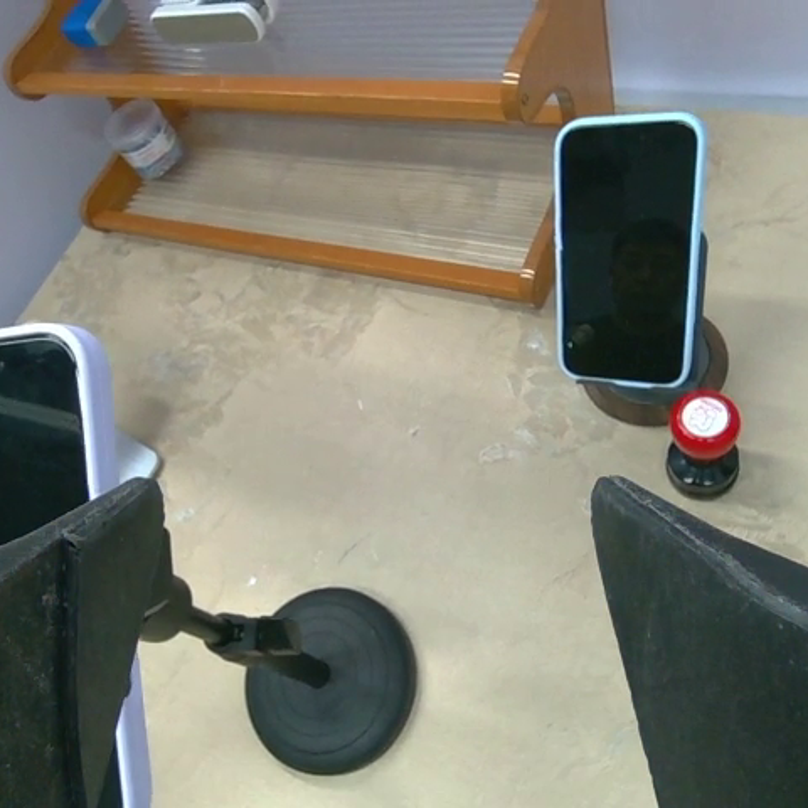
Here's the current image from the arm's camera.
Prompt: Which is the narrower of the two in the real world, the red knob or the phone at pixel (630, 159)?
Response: The red knob

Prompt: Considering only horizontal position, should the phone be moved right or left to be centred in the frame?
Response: Left

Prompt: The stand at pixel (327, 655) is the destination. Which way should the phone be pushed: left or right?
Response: Left

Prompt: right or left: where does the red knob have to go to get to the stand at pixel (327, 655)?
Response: Left

